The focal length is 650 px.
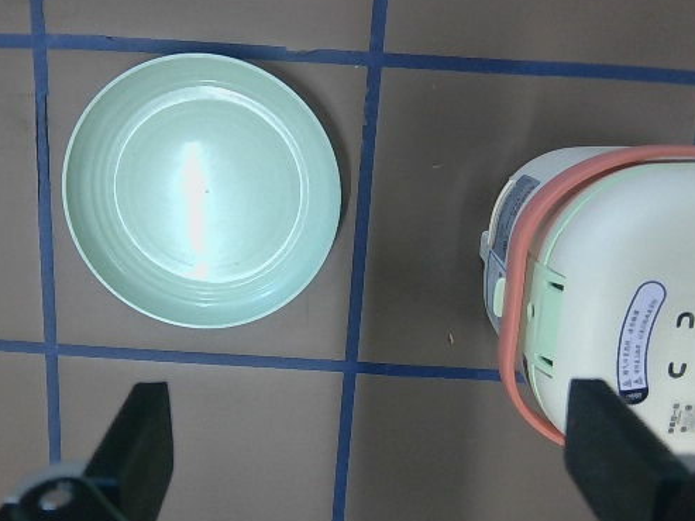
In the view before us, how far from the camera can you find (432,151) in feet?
1.590

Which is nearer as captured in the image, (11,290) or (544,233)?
(544,233)

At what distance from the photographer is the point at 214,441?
1.739 feet

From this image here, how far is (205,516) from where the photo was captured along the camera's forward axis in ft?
1.781

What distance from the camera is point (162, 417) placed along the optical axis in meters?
0.136

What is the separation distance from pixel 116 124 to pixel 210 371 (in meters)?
0.204

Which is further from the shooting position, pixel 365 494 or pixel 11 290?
pixel 365 494

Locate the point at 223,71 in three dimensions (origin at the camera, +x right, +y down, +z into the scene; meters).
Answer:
(-0.090, -0.137, 0.463)

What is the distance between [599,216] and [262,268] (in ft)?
0.857

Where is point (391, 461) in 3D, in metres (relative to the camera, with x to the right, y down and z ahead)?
(0.035, 0.163, 0.537)

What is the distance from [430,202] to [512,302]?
0.500 ft

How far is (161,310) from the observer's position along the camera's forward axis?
495 millimetres

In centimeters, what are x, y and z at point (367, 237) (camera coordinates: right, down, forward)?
(1.5, -1.8, 49.8)

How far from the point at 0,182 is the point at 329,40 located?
270 mm

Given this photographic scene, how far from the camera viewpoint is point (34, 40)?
46.0 cm

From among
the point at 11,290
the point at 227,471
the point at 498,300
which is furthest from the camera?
the point at 227,471

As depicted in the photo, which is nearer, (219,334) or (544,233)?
(544,233)

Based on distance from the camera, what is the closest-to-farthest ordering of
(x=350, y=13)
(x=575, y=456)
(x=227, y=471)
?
1. (x=575, y=456)
2. (x=350, y=13)
3. (x=227, y=471)

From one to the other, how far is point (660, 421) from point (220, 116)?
1.115 feet

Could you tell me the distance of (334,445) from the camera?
1.749ft

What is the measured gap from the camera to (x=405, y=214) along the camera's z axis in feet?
1.622

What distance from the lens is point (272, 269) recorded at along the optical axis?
499mm
